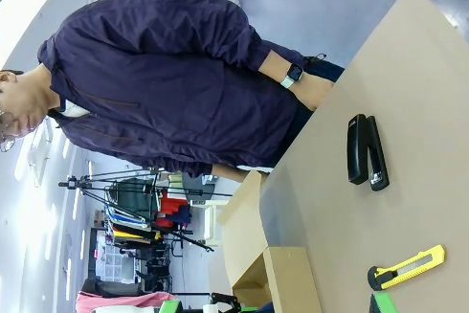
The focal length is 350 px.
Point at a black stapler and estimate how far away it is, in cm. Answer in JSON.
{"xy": [367, 151], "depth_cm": 50.6}
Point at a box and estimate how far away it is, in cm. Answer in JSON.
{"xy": [295, 299], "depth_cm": 62.4}
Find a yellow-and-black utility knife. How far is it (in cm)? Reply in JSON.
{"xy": [407, 268], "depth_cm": 44.4}
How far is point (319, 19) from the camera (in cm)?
233.0
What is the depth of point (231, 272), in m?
0.837
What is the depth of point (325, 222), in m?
0.639
